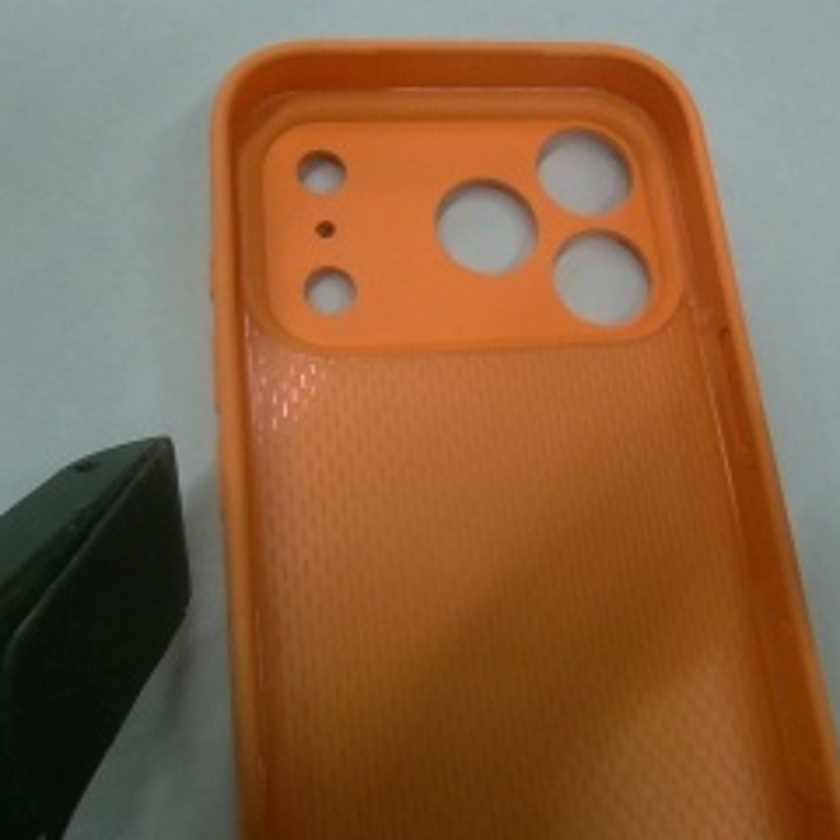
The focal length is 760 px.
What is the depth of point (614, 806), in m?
0.103
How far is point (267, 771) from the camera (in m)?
0.098
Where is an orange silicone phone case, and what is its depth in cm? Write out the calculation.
Location: (502, 526)
Endpoints: (223, 460), (765, 430)
Apparent span = sqrt((765 - 223)^2 + (460 - 430)^2) = 543 px
Actual span ≈ 8.0 cm
Distance = focal length * actual span / apparent span = 760 * 8.0 / 543 = 11.2 cm
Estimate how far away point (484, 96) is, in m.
0.129
